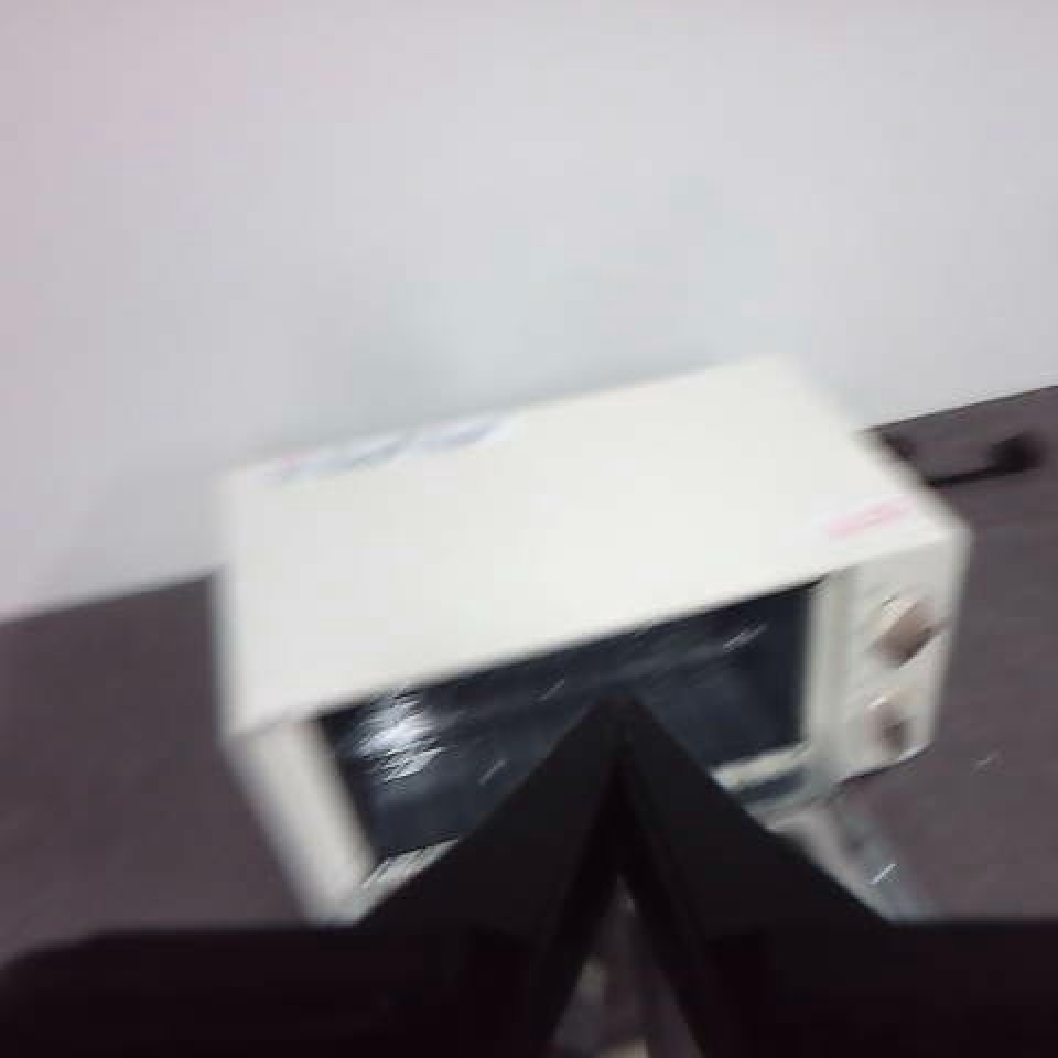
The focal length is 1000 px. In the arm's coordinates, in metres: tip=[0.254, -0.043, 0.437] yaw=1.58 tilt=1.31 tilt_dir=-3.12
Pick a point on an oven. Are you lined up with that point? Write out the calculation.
Oven: pixel (556, 549)
Spot straight below the gripper: below the picture
Offset right in the picture ≈ -0.044 m
Offset up in the picture ≈ 0.328 m
Picture right, in the arm's axes = (cos(yaw), sin(yaw)) = (cos(1.58), sin(1.58)) = (-0.009, 1.000)
Picture up, in the arm's axes = (-sin(yaw), cos(yaw)) = (-1.000, -0.009)
Move = offset right × picture right + offset up × picture up = -0.044 × (-0.009, 1.000) + 0.328 × (-1.000, -0.009) = (-0.328, -0.047) m
Goal = tip + move = (0.254, -0.043) + (-0.328, -0.047) = (-0.074, -0.090) m
Distance to move = √((-0.328)² + (-0.047)²) = 0.331 m
Lined up (within 0.02 m)? 0.331 ≥ 0.02, so no
